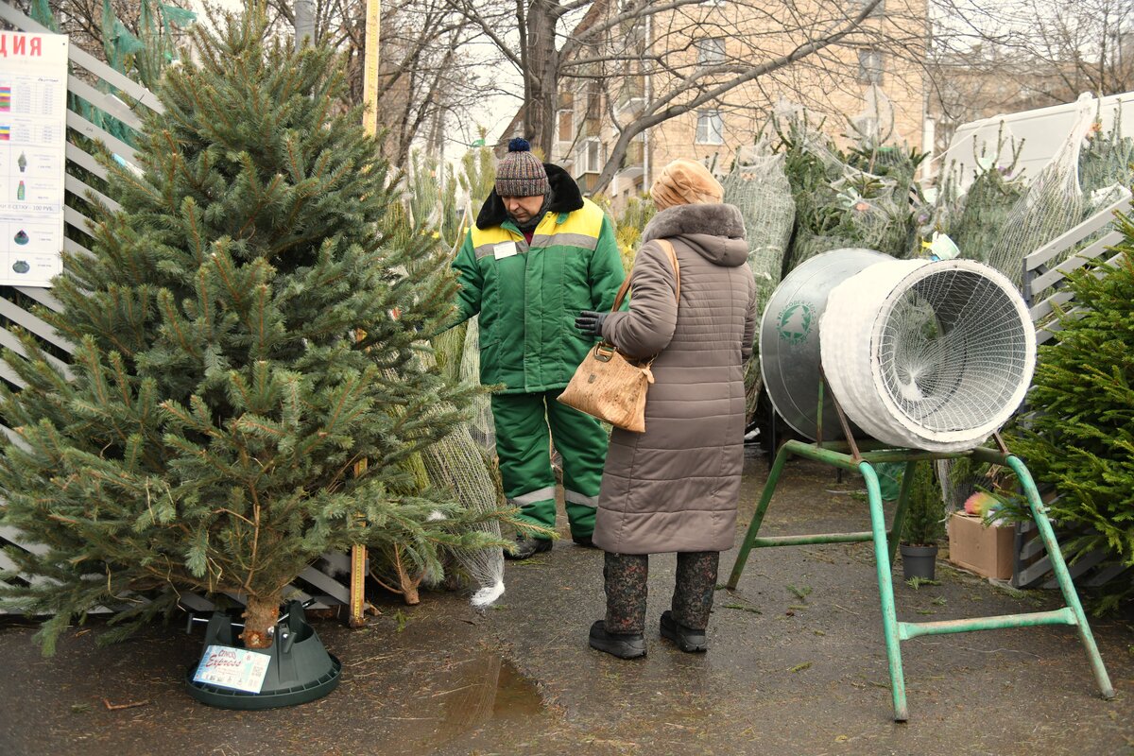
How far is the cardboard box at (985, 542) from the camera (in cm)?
459.8
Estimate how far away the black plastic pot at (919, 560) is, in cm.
454.1
